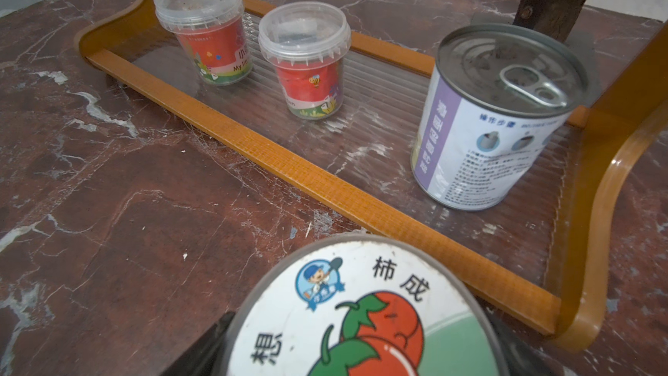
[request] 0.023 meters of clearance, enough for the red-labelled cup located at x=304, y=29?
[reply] No
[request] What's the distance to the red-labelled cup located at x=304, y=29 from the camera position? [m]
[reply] 0.202 meters
